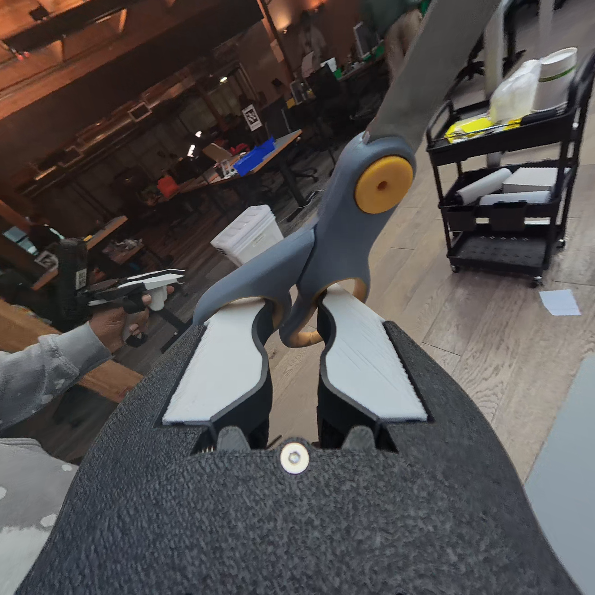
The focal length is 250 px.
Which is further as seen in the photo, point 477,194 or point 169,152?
point 169,152

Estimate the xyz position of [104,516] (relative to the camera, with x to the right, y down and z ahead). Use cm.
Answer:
(-3.6, 4.1, 4.6)

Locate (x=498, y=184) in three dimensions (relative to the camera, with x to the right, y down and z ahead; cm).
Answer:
(81.7, -45.8, 101.5)

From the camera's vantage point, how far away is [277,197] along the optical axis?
3.674 m

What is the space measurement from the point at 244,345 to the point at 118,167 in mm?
6156

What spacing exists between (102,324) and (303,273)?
1.488ft

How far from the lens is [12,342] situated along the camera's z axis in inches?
55.59

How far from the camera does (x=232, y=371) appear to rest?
0.247ft

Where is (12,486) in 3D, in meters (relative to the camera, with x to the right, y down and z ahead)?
(-0.255, 0.169, 0.223)

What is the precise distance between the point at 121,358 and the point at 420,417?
328.8 centimetres

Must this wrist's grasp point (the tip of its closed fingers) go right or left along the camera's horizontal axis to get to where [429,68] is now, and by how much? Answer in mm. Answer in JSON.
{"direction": "right", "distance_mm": 37}

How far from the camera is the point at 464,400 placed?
68mm

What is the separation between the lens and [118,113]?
4558mm

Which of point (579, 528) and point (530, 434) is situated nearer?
point (579, 528)

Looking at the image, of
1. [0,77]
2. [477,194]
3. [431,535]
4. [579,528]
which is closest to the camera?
[431,535]

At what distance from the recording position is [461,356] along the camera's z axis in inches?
40.81

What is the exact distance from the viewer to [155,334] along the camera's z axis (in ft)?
8.833

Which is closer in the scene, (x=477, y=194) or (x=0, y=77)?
(x=477, y=194)

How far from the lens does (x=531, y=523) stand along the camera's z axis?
0.152 ft

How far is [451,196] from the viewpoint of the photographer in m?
1.119

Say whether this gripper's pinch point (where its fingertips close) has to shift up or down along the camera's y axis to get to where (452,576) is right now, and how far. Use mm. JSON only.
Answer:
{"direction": "down", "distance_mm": 57}

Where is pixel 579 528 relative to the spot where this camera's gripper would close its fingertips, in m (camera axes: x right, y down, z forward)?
(0.227, 0.201, 0.049)

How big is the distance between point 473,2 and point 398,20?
12.500 feet

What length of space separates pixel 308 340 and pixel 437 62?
12.0 centimetres

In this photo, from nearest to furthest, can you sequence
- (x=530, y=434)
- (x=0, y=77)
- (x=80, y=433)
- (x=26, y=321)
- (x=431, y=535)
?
(x=431, y=535) → (x=530, y=434) → (x=26, y=321) → (x=80, y=433) → (x=0, y=77)

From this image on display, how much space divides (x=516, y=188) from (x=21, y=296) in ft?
14.165

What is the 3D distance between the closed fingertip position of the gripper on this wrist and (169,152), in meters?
6.168
